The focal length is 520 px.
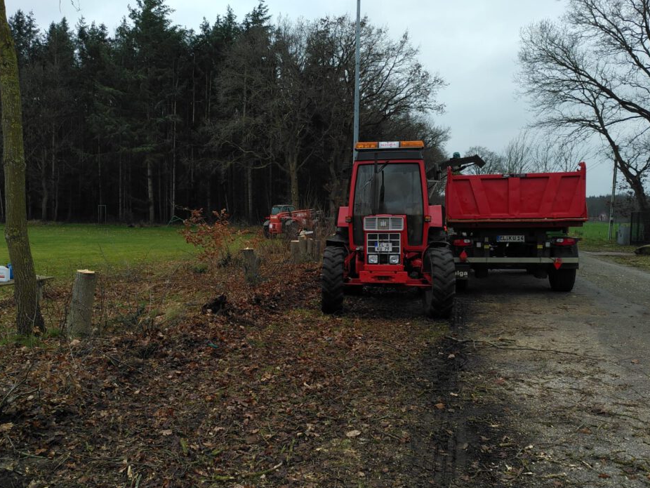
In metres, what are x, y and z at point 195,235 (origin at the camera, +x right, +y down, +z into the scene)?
(-3.03, -0.20, 12.19)

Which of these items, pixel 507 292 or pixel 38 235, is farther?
pixel 38 235

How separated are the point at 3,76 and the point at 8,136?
0.63 meters

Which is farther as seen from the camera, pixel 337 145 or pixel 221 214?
pixel 337 145

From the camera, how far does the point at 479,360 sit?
6.08 meters

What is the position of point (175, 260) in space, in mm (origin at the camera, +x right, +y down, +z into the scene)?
(-4515, 487, 15736)

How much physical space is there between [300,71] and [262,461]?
30.6 m

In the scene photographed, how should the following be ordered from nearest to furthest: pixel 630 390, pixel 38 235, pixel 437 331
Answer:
pixel 630 390 < pixel 437 331 < pixel 38 235

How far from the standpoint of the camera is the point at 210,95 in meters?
45.2

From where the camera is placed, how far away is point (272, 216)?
2664cm

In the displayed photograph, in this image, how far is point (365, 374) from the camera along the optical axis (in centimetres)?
547

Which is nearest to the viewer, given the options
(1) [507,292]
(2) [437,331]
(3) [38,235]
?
(2) [437,331]

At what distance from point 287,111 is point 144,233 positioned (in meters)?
11.8

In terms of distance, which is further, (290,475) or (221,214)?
(221,214)

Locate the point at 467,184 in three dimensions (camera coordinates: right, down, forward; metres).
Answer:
(3.03, -1.27, 11.18)

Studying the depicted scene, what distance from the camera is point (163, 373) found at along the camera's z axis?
522 centimetres

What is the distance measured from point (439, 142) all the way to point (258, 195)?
1922cm

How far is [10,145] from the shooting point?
545 centimetres

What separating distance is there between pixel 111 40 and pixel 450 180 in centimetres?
4545

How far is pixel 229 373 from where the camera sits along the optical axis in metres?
5.35

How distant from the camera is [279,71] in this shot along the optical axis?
32.1 meters

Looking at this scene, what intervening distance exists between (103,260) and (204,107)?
112ft

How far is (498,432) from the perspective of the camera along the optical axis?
13.3ft
